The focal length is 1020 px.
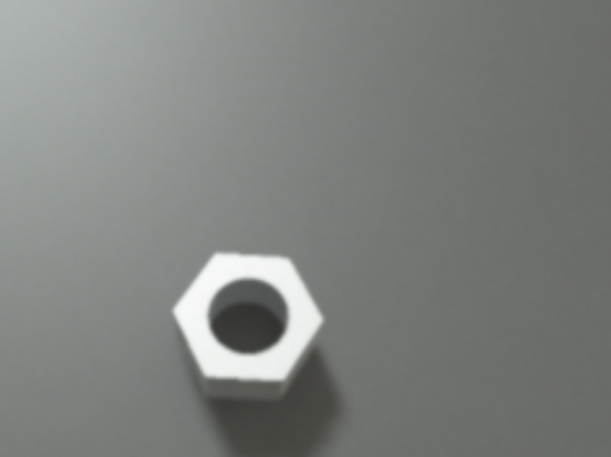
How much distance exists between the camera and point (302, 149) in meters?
0.240

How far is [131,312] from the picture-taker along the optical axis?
8.61 inches

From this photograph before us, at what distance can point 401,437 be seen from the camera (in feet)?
0.694

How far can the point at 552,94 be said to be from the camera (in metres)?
0.253

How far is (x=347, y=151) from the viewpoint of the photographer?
0.241 metres

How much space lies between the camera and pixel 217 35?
9.98 inches
